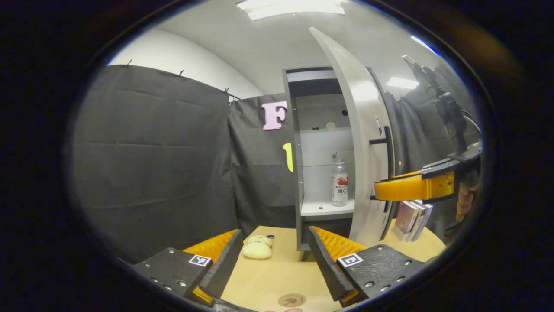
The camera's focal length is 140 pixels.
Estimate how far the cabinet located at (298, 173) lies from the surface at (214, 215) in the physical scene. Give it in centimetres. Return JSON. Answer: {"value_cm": 88.6}
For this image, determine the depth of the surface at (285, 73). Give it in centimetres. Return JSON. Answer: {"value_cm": 47.1}
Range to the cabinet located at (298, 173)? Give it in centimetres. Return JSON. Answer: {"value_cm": 47.9}
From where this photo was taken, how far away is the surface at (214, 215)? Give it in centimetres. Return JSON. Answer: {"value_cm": 96.8}
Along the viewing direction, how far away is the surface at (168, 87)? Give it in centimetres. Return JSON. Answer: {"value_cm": 69.7}
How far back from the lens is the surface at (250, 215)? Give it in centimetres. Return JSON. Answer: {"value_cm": 117.1}
